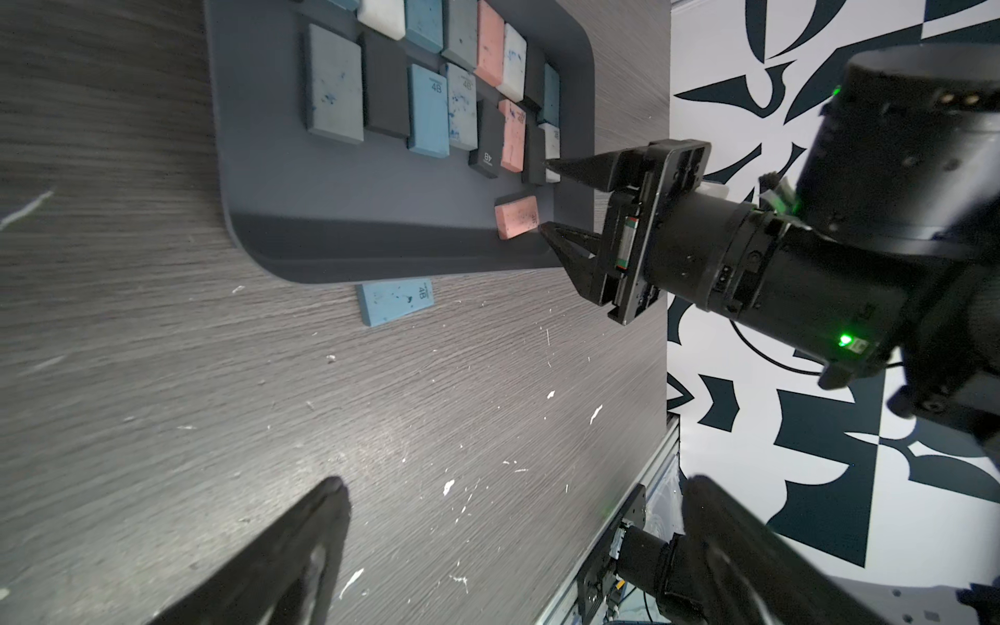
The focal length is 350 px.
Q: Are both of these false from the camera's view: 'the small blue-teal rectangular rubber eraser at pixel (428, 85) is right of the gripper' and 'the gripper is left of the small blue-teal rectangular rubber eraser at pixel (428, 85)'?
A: Yes.
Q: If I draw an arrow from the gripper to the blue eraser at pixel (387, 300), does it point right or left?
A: Left.
